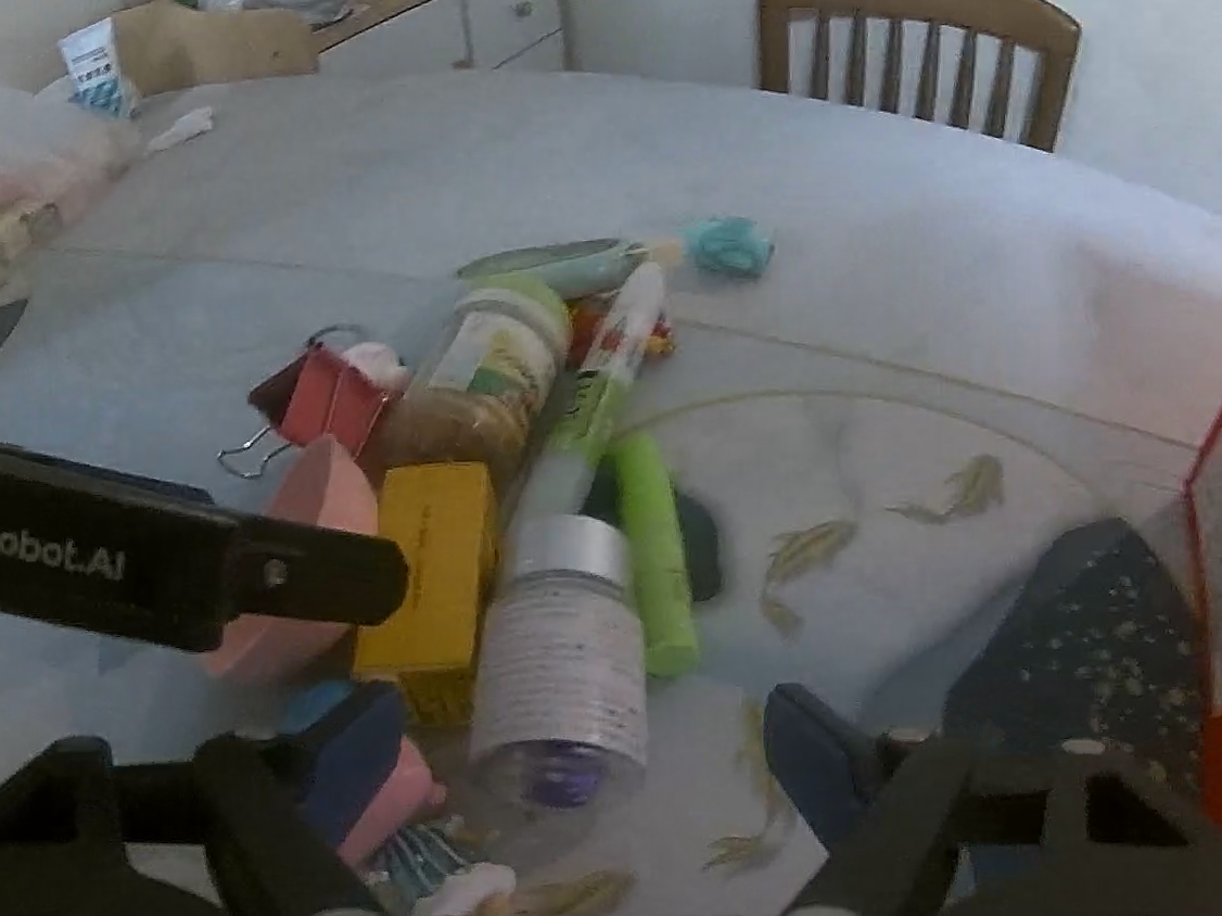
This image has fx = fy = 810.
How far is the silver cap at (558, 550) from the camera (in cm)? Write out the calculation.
True size ≈ 3.2 cm
Opposite edges: (510, 547), (631, 556)
Size in the image = √((631 − 510)² + (556 − 547)²) = 121 px
Distance from the camera = focal length × true size ÷ size in the image = 810 × 3.2 ÷ 121 = 21.4 cm
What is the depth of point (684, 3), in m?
1.04
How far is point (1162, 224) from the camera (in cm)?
40.0
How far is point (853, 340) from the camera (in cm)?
32.2
